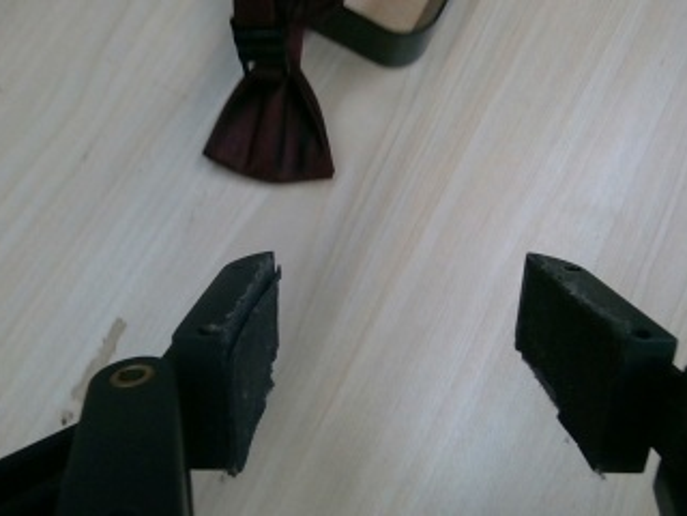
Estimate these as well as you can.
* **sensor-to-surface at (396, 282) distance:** 22 centimeters.
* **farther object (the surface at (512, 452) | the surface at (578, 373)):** The surface at (512, 452).
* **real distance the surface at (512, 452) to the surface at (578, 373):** 15 centimeters.
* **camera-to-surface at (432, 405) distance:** 21 centimeters.
